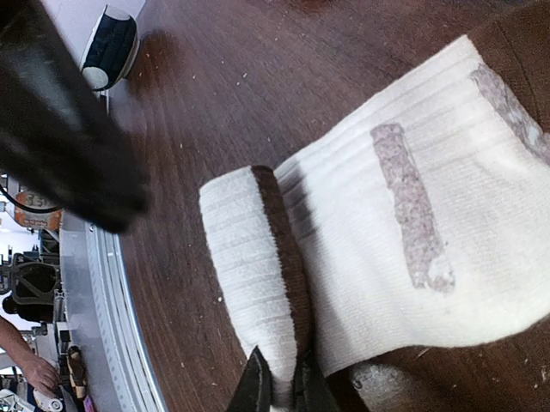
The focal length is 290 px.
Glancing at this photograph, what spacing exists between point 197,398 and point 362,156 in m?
0.16

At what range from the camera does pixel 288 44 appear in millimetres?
117

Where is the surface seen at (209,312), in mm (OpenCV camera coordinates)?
(-35, 55, 138)

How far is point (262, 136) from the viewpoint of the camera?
0.401ft

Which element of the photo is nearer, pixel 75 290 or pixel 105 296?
pixel 105 296

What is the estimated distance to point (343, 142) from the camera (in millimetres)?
91

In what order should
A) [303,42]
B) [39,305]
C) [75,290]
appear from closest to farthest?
[303,42]
[75,290]
[39,305]

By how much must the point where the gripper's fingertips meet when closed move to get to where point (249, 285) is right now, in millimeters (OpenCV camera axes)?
(-10, -30, -8)

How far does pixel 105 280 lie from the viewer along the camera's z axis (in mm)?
269

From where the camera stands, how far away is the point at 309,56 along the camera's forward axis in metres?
0.11

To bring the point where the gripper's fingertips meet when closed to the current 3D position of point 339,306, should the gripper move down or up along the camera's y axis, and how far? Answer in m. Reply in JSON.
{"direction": "up", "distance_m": 0.022}

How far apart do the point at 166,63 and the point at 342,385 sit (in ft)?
0.82

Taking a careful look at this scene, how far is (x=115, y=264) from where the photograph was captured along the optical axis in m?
0.25

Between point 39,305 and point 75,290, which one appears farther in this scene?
point 39,305

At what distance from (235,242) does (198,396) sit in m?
0.12

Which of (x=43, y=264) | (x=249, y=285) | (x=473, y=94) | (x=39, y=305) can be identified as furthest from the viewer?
(x=43, y=264)

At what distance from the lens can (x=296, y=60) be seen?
4.44 inches

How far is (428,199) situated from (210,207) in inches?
2.65

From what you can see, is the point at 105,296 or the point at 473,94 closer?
the point at 473,94

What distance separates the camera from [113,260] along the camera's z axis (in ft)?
0.83

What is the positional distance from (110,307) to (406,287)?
29.1 centimetres

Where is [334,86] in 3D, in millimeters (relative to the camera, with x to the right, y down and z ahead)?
(20, -43, 99)

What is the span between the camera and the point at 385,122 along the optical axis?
81 millimetres

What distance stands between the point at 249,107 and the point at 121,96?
0.860ft

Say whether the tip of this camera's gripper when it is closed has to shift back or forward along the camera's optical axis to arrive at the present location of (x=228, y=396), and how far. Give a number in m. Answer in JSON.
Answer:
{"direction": "forward", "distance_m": 0.032}

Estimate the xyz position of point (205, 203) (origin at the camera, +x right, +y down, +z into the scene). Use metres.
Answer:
(-0.025, 0.000, 0.097)

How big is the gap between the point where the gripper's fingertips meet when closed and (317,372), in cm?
2.3
